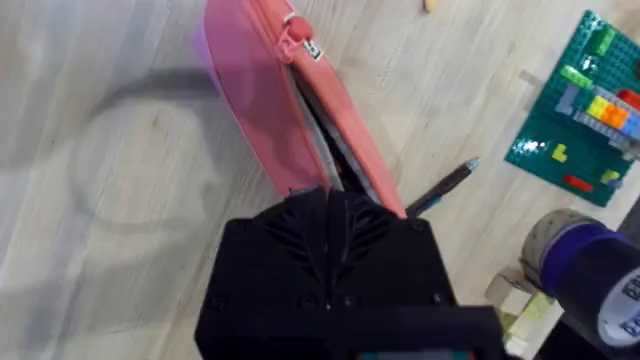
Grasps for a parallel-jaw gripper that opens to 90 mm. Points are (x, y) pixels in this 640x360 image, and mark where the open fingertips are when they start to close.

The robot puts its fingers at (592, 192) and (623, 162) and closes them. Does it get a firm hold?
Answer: Yes

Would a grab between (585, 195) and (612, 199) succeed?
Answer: No

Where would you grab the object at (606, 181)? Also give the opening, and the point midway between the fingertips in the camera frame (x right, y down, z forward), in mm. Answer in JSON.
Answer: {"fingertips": [[599, 194], [616, 160]], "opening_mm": 41, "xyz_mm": [322, 3, 415]}

